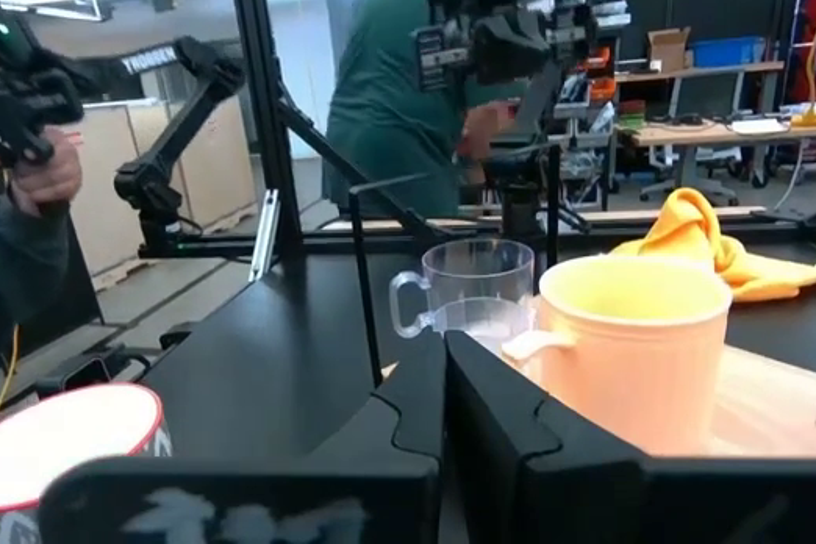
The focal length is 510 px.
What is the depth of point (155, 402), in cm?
24.2
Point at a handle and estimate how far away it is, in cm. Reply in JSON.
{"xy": [408, 277], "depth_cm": 31.8}
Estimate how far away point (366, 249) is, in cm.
76.5
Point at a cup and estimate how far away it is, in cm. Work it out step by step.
Position in the image: (619, 350)
Edge pixels: (529, 332), (719, 365)
Apparent span = sqrt((719 - 529)**2 + (365 - 332)**2) = 193 px
Physical span ~ 8.8 cm
Distance from the camera = focal length * physical span / apparent span = 510 * 8.8 / 193 = 23.3 cm
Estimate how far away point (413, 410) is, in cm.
6.8
